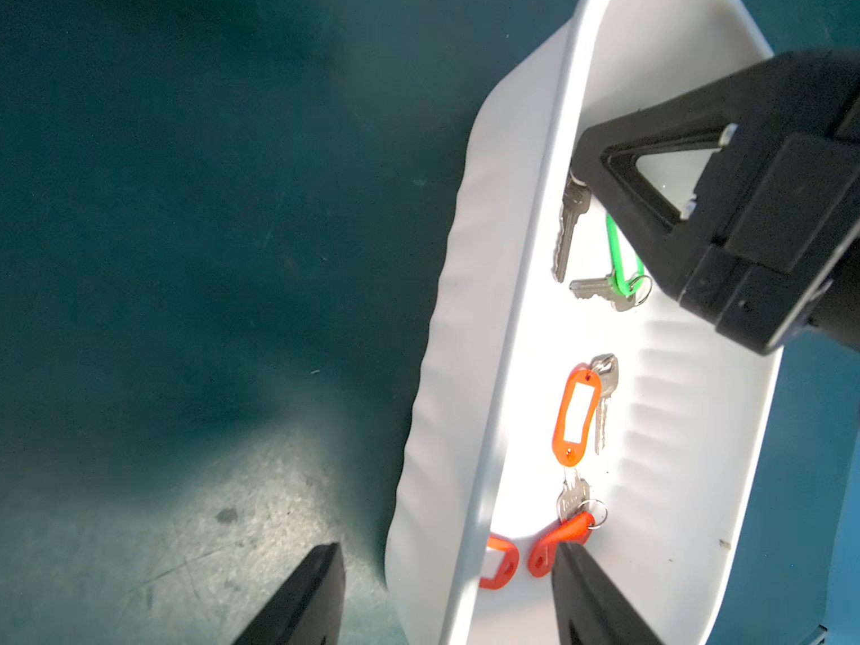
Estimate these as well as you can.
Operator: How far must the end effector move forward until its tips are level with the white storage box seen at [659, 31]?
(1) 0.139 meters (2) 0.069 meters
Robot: (2) 0.069 meters
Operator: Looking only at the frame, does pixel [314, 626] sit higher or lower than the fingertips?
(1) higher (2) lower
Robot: (2) lower
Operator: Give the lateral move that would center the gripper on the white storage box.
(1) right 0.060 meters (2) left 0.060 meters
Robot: (1) right 0.060 meters
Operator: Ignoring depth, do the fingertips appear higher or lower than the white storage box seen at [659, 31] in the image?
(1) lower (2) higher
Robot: (1) lower
